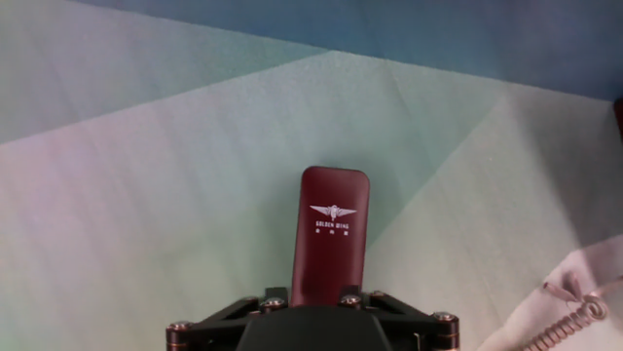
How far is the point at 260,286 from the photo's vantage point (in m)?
0.332

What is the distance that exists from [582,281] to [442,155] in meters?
0.151

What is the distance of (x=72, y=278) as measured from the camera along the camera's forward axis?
32.2 cm

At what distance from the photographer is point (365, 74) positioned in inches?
12.70

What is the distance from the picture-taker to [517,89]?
331mm

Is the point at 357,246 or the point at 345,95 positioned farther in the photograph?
the point at 345,95

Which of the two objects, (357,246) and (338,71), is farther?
(338,71)

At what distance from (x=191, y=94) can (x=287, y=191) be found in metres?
0.099

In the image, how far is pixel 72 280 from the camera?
323 millimetres

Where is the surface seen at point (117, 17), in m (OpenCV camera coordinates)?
(-0.139, -0.115, 0.309)

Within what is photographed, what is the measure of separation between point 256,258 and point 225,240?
0.089 ft

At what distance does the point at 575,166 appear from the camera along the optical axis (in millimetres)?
339

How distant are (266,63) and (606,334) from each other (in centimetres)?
34.2

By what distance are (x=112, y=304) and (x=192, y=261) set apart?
0.217 feet

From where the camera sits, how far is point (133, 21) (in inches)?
12.21

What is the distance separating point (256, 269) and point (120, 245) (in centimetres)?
10.1

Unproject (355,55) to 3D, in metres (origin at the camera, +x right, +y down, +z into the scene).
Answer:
(0.030, -0.092, 0.321)

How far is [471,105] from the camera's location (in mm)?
330

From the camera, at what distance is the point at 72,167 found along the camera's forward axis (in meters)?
0.316

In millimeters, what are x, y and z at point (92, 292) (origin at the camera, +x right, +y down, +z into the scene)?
(-163, 82, 324)
